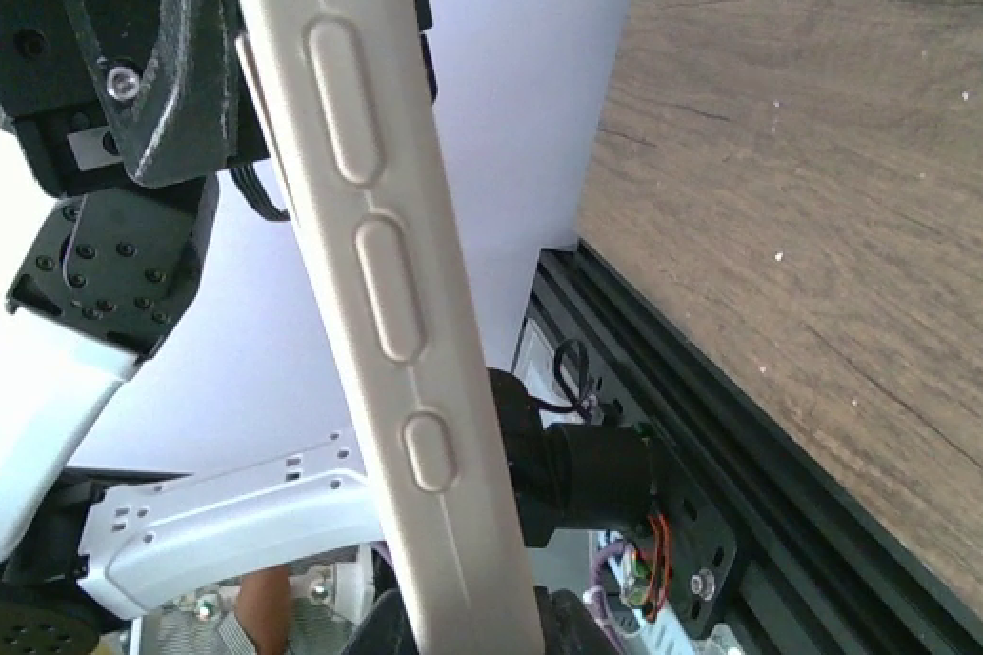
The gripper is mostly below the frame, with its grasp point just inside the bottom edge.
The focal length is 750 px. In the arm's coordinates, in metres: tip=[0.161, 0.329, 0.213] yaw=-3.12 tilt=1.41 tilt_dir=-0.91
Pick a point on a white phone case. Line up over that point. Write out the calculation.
White phone case: pixel (332, 61)
Where the gripper would land: right of the picture
Error right in the picture ≈ 0.050 m (measured in the arm's xy plane; from this camera angle, the point appears left of the landing spot)
Error up in the picture ≈ 0.040 m
Picture right, in the arm's axes = (cos(yaw), sin(yaw)) = (cos(-3.12), sin(-3.12)) = (-1.000, -0.022)
Picture up, in the arm's axes = (-sin(yaw), cos(yaw)) = (0.022, -1.000)
Move = error right × picture right + error up × picture up = 0.050 × (-1.000, -0.022) + 0.040 × (0.022, -1.000) = (-0.049, -0.041) m
New position = tip + move = (0.161, 0.329) + (-0.049, -0.041) = (0.112, 0.288) m
Length of the move = √((-0.049)² + (-0.041)²) = 0.064 m
Lined up before the move (within 0.02 m)? 0.064 ≥ 0.02, so no
